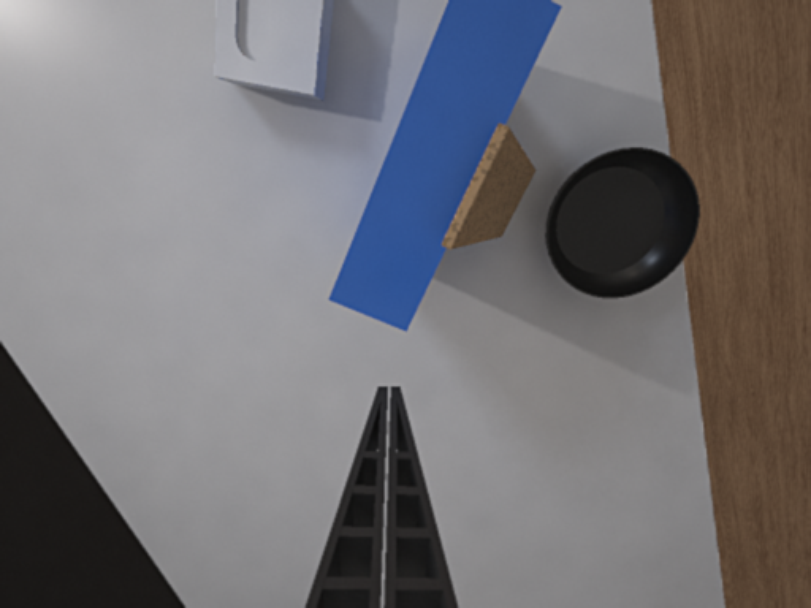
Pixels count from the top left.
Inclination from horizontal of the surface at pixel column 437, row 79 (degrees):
0
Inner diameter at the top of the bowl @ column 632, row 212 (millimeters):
93
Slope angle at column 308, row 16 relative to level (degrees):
0
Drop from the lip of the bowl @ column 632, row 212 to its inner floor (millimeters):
18
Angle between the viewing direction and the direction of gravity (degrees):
20
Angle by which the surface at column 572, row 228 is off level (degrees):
0
